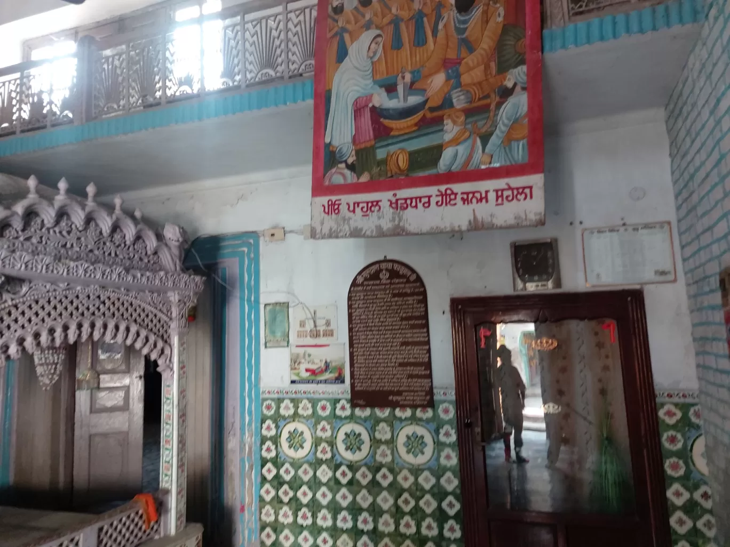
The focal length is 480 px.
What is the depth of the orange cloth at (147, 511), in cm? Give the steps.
Edge pixels: (137, 494), (152, 525)
Physical size ~ 19.6 cm
Size in the image = sqrt((152 - 137)**2 + (525 - 494)**2) = 34 px
Depth = focal length * physical size / size in the image = 480 * 19.6 / 34 = 276.7 cm
